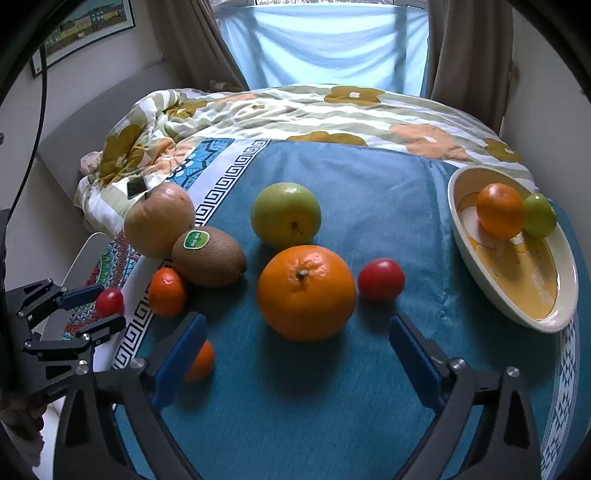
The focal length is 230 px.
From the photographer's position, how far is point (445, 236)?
178 mm

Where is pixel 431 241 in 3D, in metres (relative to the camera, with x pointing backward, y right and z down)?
(-0.177, 0.121, -0.010)

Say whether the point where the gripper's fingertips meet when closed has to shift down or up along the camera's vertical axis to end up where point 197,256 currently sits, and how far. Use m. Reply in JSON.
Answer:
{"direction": "up", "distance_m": 0.033}

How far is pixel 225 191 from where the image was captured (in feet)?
0.81

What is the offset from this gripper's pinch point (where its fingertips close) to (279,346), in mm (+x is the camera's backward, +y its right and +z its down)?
(-16, -12, 28)

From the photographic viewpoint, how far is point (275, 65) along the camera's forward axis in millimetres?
1124

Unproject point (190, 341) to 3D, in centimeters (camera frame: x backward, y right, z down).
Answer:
(-8.9, -4.8, 4.1)

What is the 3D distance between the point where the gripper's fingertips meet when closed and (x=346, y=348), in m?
0.04

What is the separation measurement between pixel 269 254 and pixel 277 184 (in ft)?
0.19

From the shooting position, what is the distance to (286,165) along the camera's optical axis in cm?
26.4

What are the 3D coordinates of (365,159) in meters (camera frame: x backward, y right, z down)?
(-0.256, 0.086, -0.115)

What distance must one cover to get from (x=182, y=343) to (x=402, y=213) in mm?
205

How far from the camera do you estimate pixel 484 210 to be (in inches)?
6.10

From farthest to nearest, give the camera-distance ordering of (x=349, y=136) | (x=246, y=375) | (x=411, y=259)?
1. (x=349, y=136)
2. (x=411, y=259)
3. (x=246, y=375)

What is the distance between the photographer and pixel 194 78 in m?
1.17

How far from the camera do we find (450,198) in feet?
0.52

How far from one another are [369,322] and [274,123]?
2.731 feet

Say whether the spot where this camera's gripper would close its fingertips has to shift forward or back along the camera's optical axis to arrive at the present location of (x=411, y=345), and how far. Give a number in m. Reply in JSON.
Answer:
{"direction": "back", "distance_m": 0.046}

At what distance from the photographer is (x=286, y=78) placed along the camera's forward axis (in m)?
1.19

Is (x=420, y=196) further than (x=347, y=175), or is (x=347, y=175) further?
(x=347, y=175)

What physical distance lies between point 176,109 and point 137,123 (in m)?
0.32

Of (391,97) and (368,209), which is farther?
(391,97)

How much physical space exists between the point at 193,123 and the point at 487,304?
113.2 cm

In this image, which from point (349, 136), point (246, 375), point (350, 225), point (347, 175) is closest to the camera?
point (246, 375)

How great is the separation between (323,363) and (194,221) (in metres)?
0.16

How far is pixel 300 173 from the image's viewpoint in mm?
250

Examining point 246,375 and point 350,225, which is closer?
point 246,375
